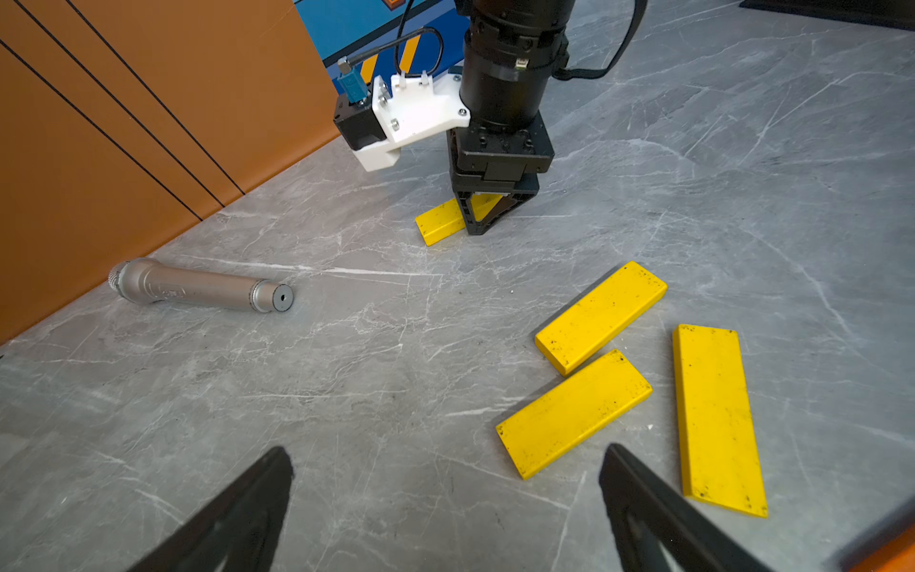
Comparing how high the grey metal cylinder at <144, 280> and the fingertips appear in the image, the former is higher.
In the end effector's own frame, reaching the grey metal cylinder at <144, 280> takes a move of 32.8 centimetres left, 7.0 centimetres down and 24.6 centimetres forward.
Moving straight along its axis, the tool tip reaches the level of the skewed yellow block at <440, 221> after 23.5 centimetres.
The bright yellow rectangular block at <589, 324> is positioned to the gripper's right.
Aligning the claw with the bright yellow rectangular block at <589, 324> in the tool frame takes 9.6 centimetres right and 3.6 centimetres down.
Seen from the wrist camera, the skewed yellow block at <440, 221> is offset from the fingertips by 0.8 centimetres left.
